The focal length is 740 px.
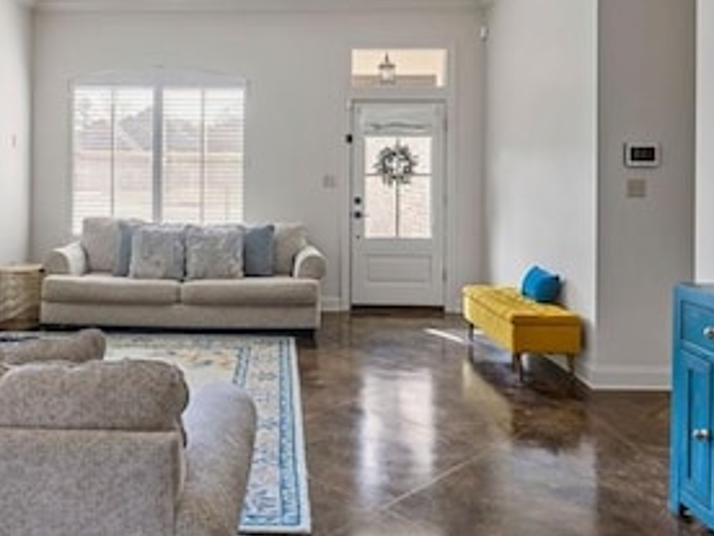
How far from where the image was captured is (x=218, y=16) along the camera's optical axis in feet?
22.1

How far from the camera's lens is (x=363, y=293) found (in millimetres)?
7229

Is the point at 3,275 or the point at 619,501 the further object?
the point at 3,275

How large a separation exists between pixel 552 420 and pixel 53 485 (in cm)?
329

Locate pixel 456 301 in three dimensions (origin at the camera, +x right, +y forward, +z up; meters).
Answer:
(0.89, 7.31, -0.28)

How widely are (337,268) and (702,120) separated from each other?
3.96 metres

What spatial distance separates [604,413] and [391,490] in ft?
5.64

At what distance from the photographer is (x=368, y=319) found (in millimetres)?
6883

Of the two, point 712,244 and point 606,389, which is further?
point 606,389

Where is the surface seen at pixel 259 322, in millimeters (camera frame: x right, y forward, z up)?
(-809, 5986, -416)

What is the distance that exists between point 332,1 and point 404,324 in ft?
10.0

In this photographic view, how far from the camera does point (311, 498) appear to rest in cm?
323

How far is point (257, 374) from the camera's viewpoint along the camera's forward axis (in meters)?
4.94

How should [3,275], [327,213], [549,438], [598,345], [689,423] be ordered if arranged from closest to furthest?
1. [689,423]
2. [549,438]
3. [598,345]
4. [3,275]
5. [327,213]

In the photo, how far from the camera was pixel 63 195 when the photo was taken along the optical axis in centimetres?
679

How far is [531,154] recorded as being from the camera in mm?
5934

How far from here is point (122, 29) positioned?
663cm

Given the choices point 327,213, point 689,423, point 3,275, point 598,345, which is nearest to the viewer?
point 689,423

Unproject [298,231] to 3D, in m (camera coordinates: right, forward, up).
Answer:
(-0.55, 6.62, 0.34)

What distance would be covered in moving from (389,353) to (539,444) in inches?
72.9

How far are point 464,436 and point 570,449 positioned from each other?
0.50 m

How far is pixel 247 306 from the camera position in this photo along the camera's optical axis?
5.94 metres

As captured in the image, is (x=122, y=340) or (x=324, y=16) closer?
(x=122, y=340)
